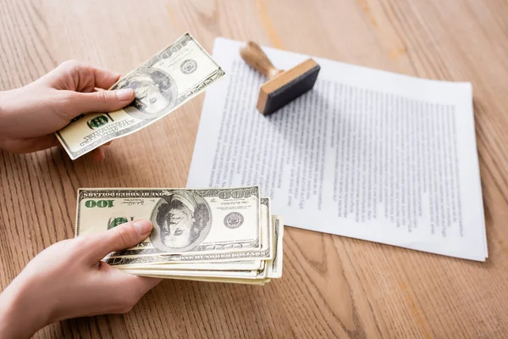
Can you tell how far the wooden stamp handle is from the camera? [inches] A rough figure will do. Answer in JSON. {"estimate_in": 27}
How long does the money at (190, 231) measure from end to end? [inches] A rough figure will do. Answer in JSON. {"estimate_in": 7}
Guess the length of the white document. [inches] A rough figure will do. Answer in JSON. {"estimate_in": 11}
